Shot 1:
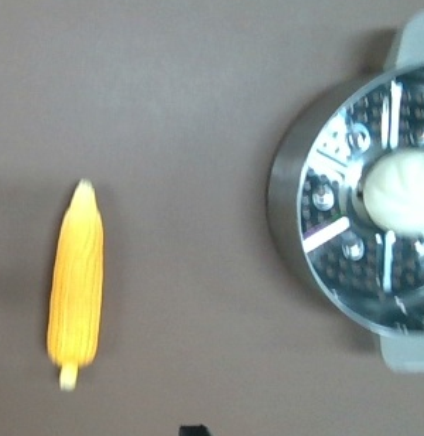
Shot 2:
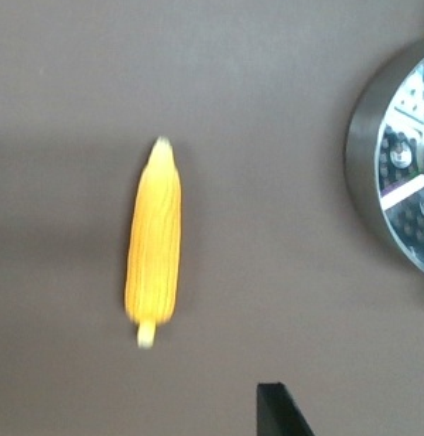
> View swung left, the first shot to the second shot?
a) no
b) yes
b)
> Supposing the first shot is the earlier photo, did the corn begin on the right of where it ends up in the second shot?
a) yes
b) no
b)
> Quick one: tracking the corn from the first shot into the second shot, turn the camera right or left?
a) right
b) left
a)
